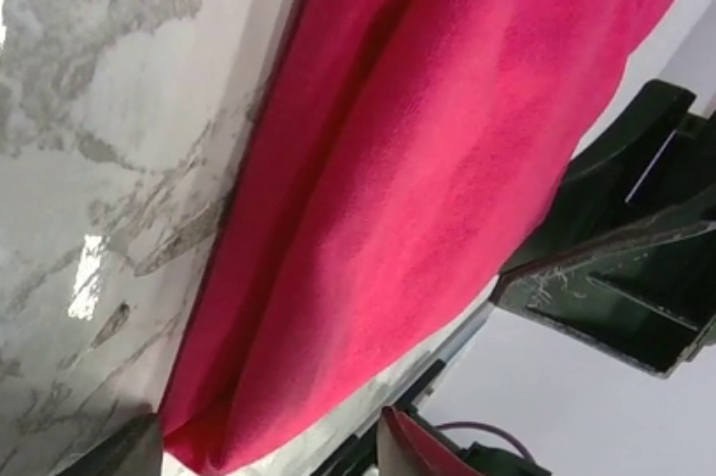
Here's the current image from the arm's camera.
How far across, left or right, is the red cloth @ <461, 46> from the jaws in metres? Tell me briefly.
Should be 0.028 m to the right.
How far in front of the tool tip does the red cloth @ <461, 46> sit along the tool axis, ignoring sideways offset in metres? Tell me briefly.
Something like 0.009 m.
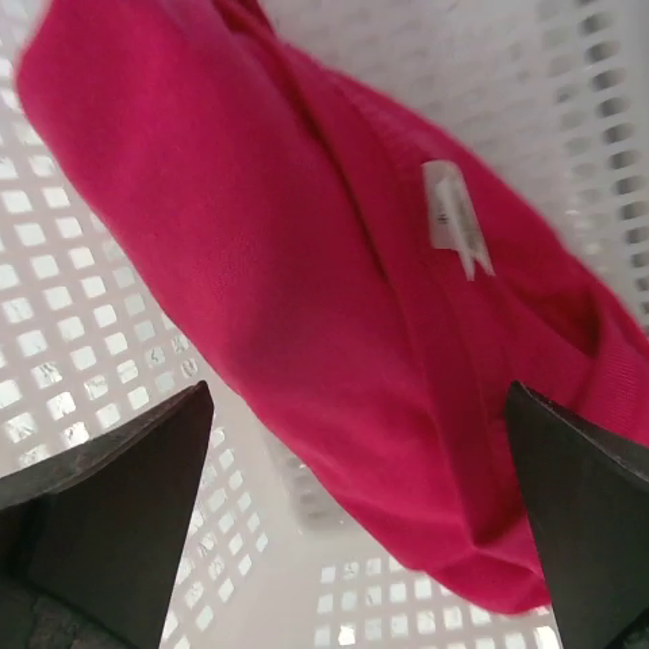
How far across, left or right, is the red cloth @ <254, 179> from the jaws in metres? Tell me briefly.
Should be 0.023 m to the left.
How far in front of the tool tip does the red cloth sit along the tool axis, ignoring sideways offset in metres? Tell me briefly.
Something like 0.027 m.
